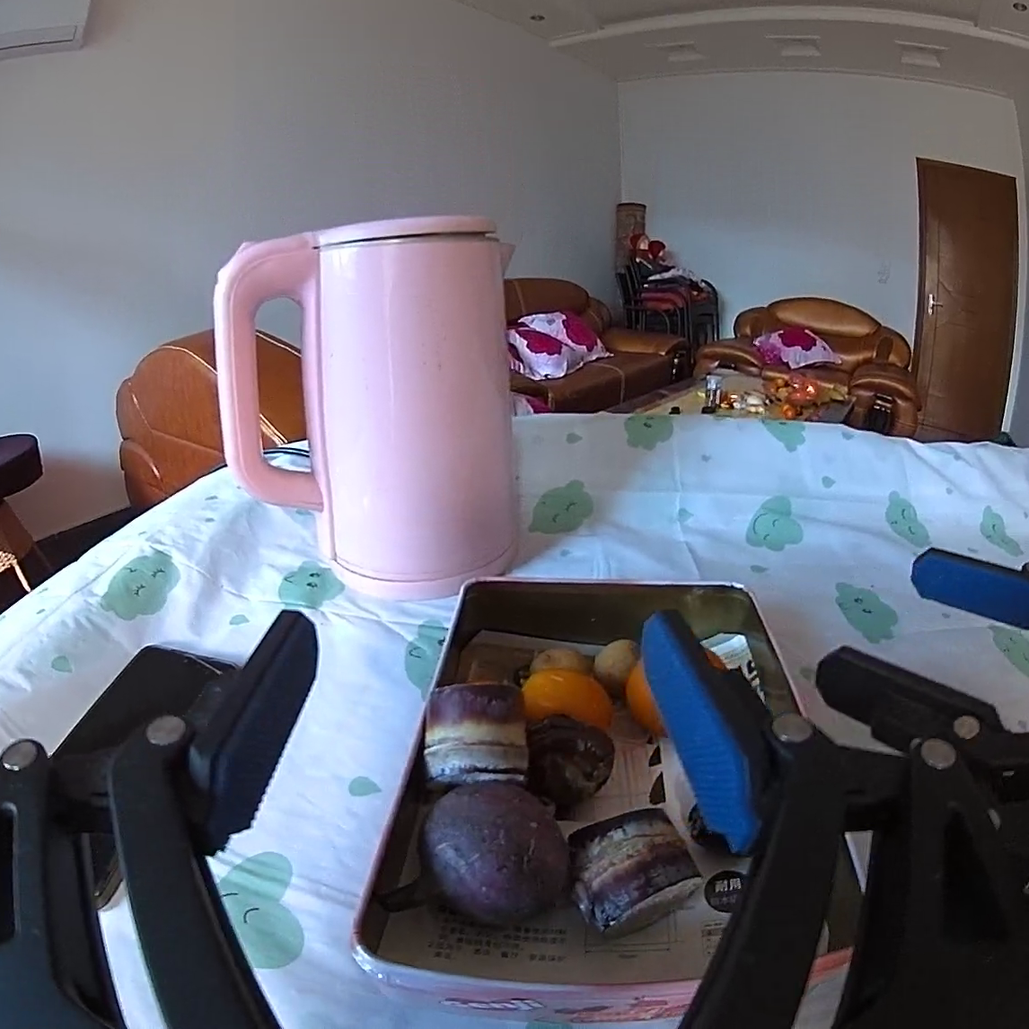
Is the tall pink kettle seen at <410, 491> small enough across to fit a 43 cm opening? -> yes
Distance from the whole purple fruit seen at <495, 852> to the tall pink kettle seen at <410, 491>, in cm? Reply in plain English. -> Close to 22.3 cm.
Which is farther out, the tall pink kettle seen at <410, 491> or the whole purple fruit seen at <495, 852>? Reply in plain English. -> the tall pink kettle
